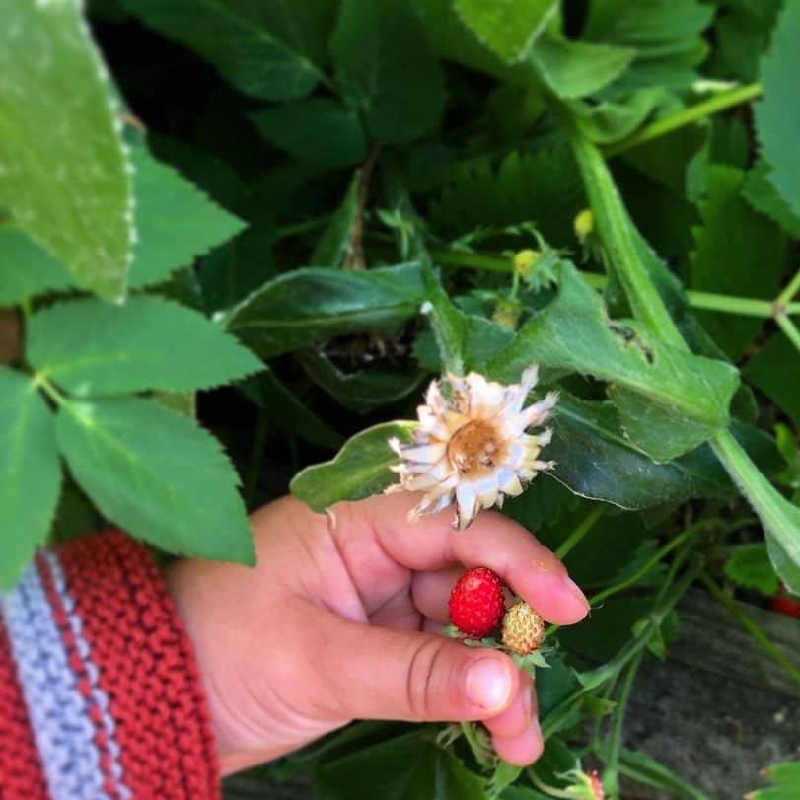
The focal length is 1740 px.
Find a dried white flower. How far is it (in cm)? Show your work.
Pixel: (474, 445)
Edges: (410, 514), (555, 392)
Span in pixels = sqrt((555 - 410)**2 + (514 - 392)**2) = 189 px
Actual span ~ 3.7 cm
Depth = focal length * actual span / span in pixels = 1740 * 3.7 / 189 = 34.1 cm
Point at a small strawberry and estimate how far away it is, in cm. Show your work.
Pixel: (476, 602)
Edges: (470, 635), (482, 566)
Span in pixels = sqrt((482 - 470)**2 + (635 - 566)**2) = 70 px
Actual span ~ 1.4 cm
Depth = focal length * actual span / span in pixels = 1740 * 1.4 / 70 = 34.8 cm
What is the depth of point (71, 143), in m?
0.335
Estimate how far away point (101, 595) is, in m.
0.436
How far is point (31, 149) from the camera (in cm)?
34.2
